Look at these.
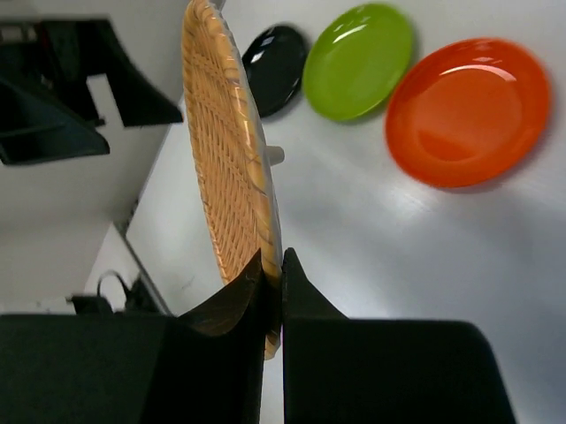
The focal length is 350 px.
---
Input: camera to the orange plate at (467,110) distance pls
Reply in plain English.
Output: 34.1 cm from the camera.
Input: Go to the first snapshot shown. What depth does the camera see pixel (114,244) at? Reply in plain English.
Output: It's roughly 79.6 cm from the lens.
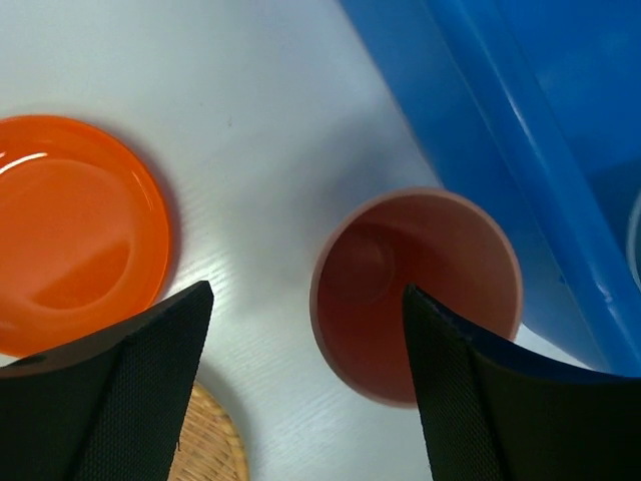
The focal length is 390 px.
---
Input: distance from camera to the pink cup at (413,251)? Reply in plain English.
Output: Estimated at 24.2 cm.
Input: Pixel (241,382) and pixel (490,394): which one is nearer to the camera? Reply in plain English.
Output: Pixel (490,394) is closer to the camera.
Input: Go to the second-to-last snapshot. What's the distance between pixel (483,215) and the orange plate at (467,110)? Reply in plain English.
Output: About 10.5 cm.
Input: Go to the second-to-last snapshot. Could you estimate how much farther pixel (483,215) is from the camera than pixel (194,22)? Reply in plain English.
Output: That's about 15.5 cm.
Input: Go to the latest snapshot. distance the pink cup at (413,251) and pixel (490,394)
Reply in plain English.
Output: I'd say 17.5 cm.
